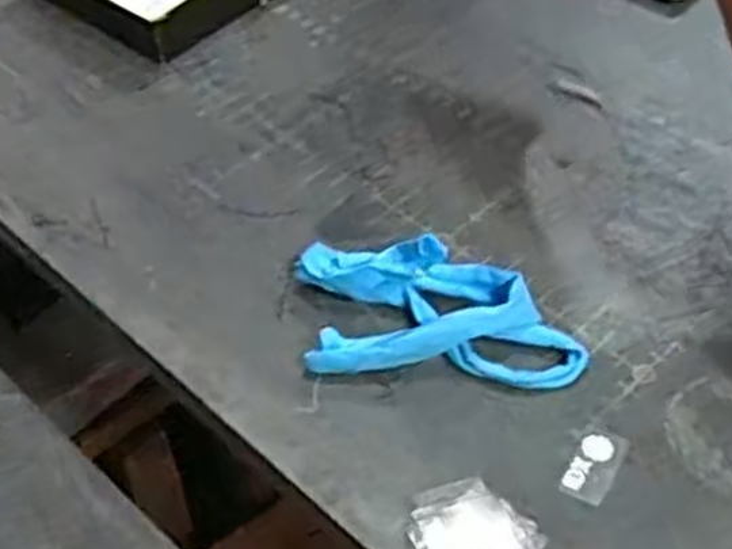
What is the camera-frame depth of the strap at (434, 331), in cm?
38.9
